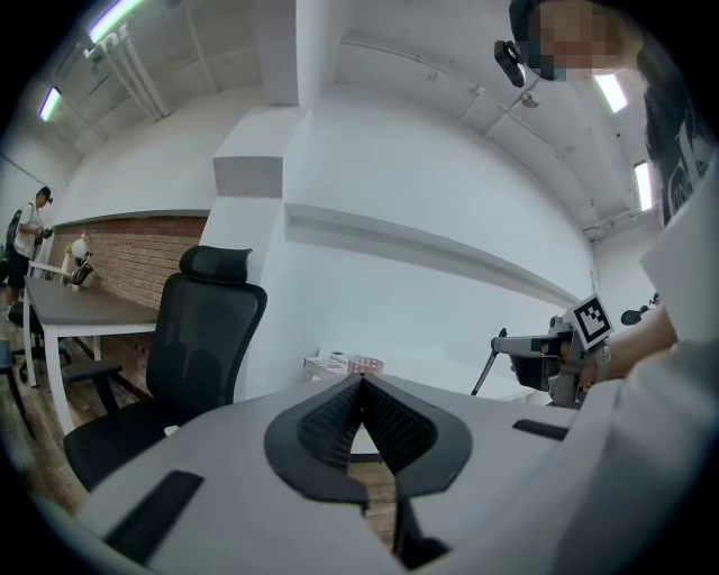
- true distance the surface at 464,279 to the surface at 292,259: 1.16 m
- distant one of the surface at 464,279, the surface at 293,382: The surface at 464,279
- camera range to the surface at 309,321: 0.89 m
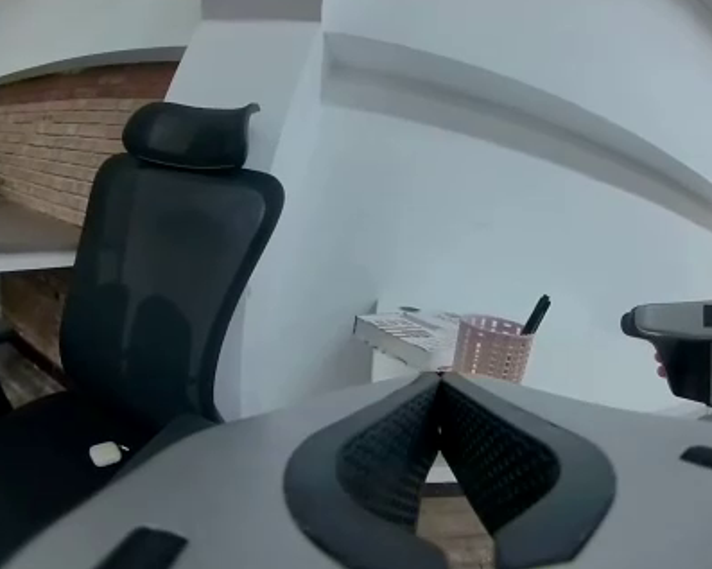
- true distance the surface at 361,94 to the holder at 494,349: 0.85 m
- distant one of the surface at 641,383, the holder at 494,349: The surface at 641,383
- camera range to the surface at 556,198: 0.73 m
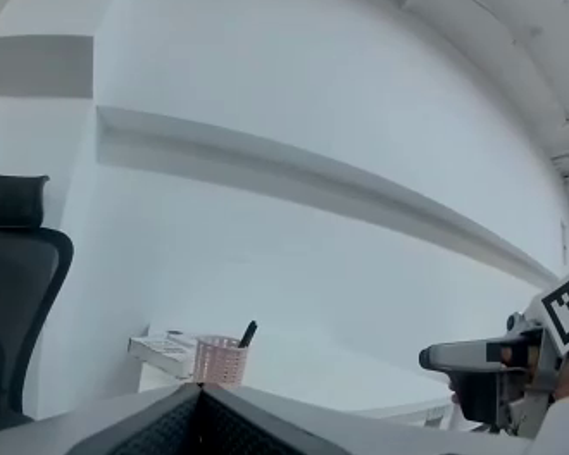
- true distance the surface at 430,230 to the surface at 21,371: 1.90 m
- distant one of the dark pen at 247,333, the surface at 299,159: The surface at 299,159
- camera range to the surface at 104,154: 0.81 m
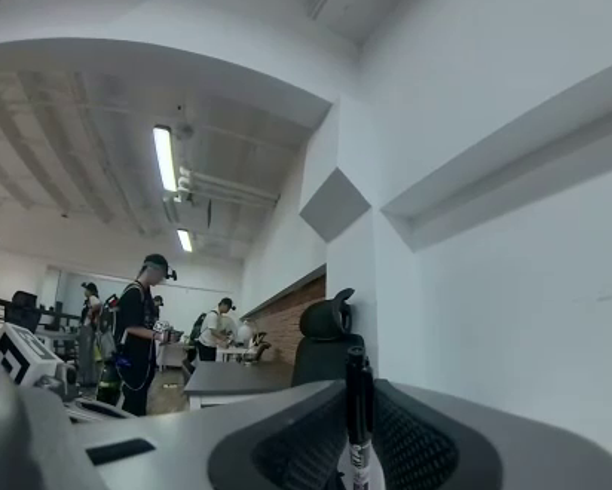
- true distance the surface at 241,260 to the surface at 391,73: 5.80 m
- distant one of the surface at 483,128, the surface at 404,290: The surface at 404,290
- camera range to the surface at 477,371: 0.45 m
